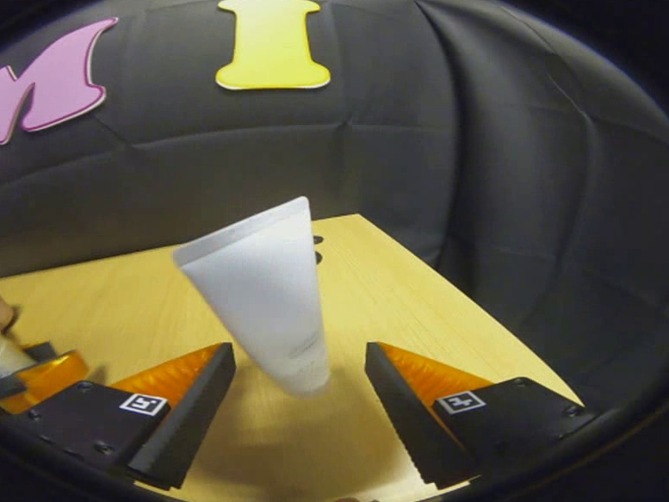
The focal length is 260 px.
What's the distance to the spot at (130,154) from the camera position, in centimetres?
I'd estimate 25.2 centimetres.
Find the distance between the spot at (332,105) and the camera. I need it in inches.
The camera is 13.3 inches from the spot at (332,105).
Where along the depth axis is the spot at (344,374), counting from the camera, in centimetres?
Looks like 18.9 centimetres.
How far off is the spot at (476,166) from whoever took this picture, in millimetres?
Roughly 487 millimetres from the viewpoint.
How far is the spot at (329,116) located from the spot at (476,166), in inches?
About 14.1 inches.
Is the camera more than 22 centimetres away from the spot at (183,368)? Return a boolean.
False
